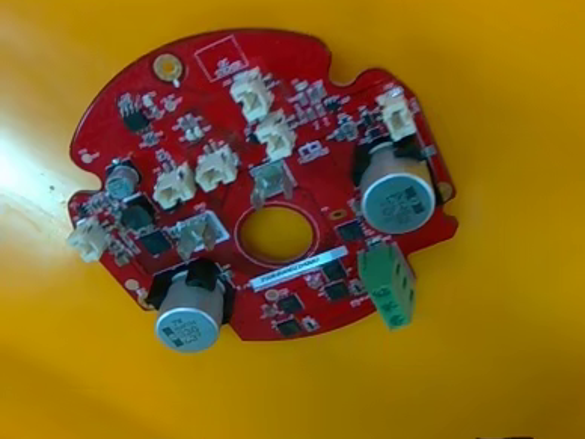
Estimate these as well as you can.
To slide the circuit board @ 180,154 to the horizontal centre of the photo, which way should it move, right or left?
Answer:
right
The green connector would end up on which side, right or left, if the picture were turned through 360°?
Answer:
right
